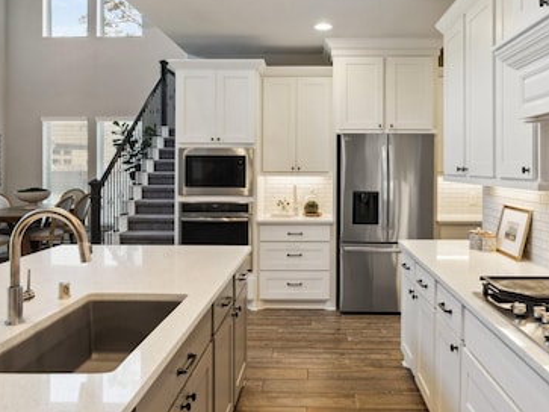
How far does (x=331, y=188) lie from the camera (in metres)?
4.94

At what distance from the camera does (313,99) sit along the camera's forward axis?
5037 millimetres

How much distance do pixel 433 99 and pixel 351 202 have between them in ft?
4.30

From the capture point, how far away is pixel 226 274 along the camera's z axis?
2333 millimetres

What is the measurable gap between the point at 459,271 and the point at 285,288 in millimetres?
2730

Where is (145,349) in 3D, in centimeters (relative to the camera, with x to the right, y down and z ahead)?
(-36, 40, 141)

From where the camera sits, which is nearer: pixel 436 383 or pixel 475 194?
pixel 436 383

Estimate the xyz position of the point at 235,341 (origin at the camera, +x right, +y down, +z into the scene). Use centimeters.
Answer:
(-21, 74, 275)

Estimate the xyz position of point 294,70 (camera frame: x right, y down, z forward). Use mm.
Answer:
(218, -1458, 5007)

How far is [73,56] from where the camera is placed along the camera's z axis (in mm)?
8506

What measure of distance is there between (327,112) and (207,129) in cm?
127

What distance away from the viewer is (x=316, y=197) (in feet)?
17.4

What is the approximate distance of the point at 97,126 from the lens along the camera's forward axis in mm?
8544

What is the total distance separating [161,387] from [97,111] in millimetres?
7931

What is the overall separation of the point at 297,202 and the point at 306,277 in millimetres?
872

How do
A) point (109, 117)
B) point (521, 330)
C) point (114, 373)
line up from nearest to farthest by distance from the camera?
point (114, 373)
point (521, 330)
point (109, 117)

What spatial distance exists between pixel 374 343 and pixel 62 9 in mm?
8082

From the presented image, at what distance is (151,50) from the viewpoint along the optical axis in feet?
27.3

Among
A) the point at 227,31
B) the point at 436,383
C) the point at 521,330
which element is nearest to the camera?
the point at 521,330

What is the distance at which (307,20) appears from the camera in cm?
423

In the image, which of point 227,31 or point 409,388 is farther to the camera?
point 227,31

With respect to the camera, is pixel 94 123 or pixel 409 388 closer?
pixel 409 388

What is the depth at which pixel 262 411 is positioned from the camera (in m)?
2.96
